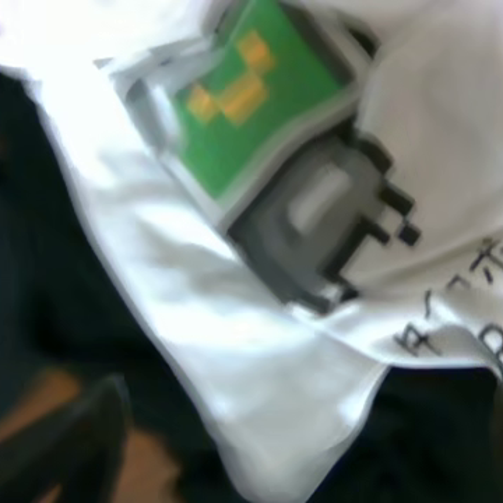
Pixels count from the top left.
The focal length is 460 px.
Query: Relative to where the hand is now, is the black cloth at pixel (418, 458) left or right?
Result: Right.
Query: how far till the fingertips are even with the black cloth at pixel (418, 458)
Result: Roughly 0.040 m.
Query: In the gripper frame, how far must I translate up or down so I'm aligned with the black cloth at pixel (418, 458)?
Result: 0.059 m down.
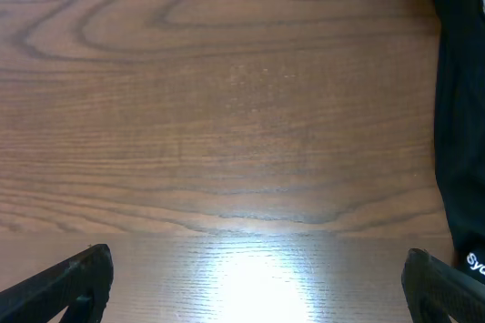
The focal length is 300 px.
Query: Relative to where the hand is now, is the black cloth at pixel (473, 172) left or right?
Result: Right.
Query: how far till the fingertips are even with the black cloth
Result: Roughly 0.157 m.
